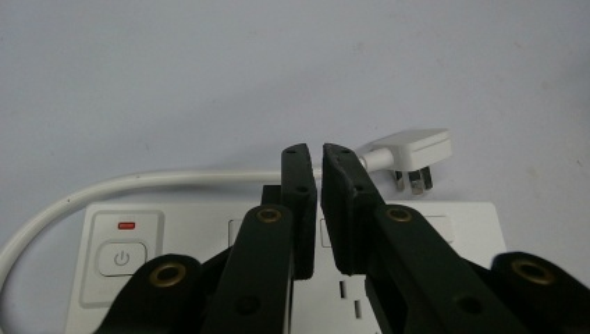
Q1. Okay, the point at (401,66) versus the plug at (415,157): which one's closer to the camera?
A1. The plug at (415,157) is nearer.

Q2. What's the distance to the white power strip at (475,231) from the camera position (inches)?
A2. It's about 6.5 inches away.

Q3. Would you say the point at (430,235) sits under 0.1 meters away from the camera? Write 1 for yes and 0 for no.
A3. 1

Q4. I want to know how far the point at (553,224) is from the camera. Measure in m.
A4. I'd say 0.209 meters.

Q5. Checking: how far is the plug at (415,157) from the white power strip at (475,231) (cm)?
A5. About 5.3 centimeters, straight-line.

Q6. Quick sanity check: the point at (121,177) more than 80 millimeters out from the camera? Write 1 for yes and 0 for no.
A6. 1

